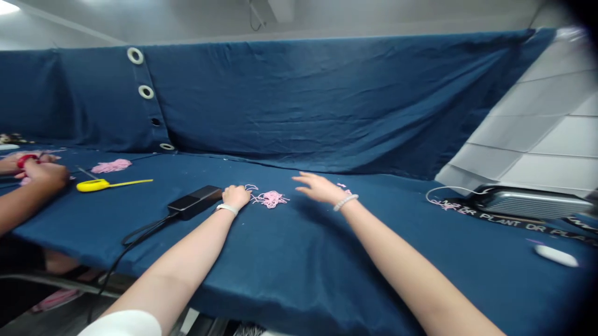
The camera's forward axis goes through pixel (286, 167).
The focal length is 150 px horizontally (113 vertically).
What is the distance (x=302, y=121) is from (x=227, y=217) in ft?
1.885

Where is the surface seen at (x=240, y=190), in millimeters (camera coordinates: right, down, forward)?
(-147, 95, 468)

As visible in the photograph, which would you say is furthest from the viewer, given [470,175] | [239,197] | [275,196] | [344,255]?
[470,175]

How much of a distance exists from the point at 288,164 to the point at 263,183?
0.806ft

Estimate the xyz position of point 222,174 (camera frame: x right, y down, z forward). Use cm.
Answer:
(-29.1, 4.2, 66.0)

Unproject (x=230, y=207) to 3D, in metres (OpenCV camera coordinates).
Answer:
(-0.141, 0.134, 0.369)

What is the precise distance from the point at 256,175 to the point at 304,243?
425mm

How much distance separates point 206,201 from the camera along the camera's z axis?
1.324ft

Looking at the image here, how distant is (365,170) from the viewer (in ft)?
2.365

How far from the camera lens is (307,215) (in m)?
0.410

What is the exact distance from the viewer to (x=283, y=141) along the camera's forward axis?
73.2 cm

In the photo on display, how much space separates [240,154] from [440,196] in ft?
3.343

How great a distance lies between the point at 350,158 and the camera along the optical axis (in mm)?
695

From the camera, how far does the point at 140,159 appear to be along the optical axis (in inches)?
31.82

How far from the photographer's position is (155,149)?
0.895m

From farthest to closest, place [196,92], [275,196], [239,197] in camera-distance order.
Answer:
[196,92], [275,196], [239,197]

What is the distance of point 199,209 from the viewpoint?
15.24 inches

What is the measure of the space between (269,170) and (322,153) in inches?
11.23

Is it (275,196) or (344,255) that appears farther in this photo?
(275,196)

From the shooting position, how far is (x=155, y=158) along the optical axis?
83.2 centimetres

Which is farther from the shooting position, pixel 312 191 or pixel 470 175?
pixel 470 175

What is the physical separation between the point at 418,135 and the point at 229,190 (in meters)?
0.798

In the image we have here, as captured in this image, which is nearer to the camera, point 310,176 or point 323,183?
point 323,183
